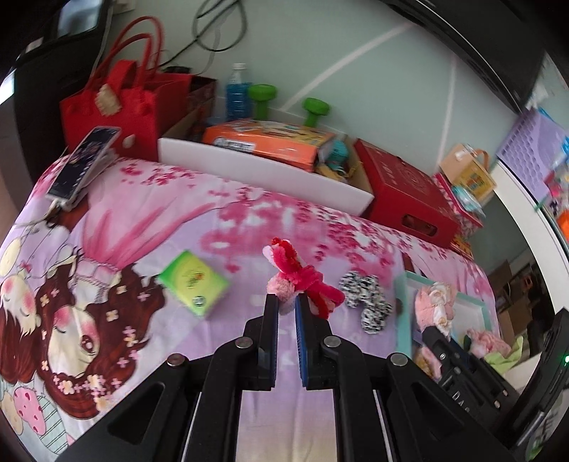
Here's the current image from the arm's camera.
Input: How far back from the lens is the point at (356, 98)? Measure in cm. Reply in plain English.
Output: That's 50.0 centimeters.
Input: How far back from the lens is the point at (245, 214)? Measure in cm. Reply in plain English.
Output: That's 30.9 centimeters.
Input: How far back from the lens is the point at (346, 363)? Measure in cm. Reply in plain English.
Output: That's 6.2 centimeters.
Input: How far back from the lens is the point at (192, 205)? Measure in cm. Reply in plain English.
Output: That's 28.8 centimeters.
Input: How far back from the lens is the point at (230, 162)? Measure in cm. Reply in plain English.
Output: That's 34.8 centimeters.
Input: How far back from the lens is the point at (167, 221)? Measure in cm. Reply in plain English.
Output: That's 25.9 centimeters.
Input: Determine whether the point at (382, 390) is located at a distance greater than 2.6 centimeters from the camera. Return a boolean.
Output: true
